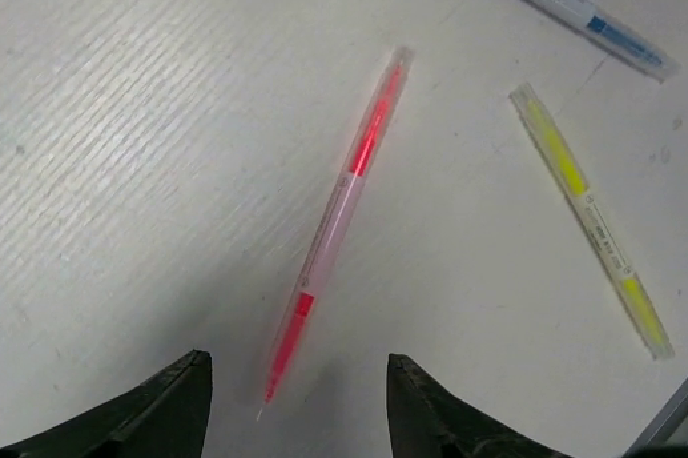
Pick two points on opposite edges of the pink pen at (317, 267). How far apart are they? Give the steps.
Actual size ≈ 14.6 cm
Endpoints: (264, 400), (405, 48)
Size in pixels = √((405 - 264)² + (400 - 48)²) = 379 px
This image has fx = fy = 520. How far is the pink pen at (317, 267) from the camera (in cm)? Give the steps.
Distance = focal length · actual size / size in pixels = 520 · 14.6 / 379 = 20.0 cm
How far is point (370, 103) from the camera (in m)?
0.200
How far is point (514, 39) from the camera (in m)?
0.212
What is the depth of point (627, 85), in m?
0.231
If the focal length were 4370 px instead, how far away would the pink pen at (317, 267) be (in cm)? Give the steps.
Distance = focal length · actual size / size in pixels = 4370 · 14.6 / 379 = 168.3 cm
